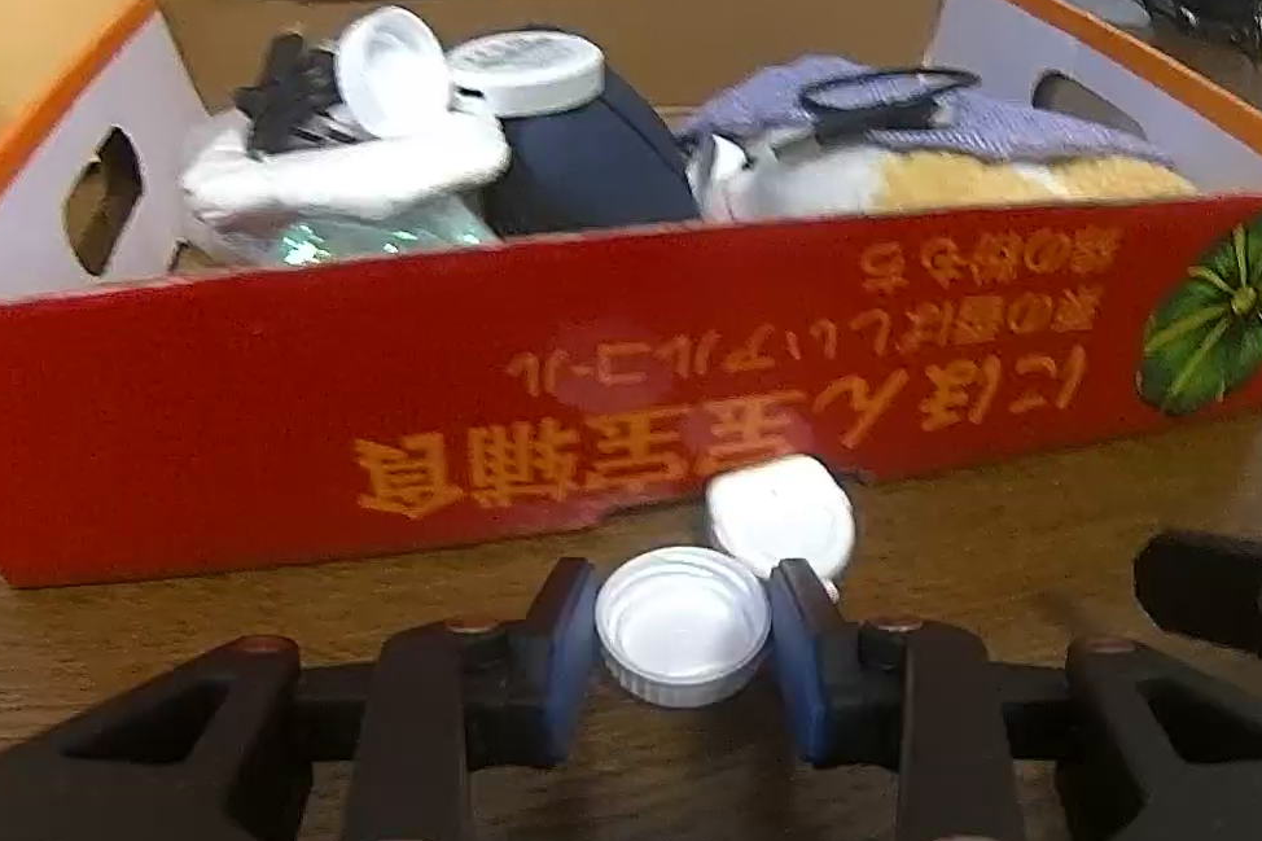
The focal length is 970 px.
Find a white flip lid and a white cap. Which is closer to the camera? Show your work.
White flip lid: at (779, 516), depth ≈ 18.2 cm
White cap: at (684, 642), depth ≈ 14.5 cm
Compare the depths: 14.5 < 18.2
Closer to the camera: white cap
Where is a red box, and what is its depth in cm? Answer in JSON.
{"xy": [561, 372], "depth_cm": 16.5}
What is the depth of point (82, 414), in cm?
14.4
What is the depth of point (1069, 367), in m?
0.201
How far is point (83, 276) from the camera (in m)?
0.208
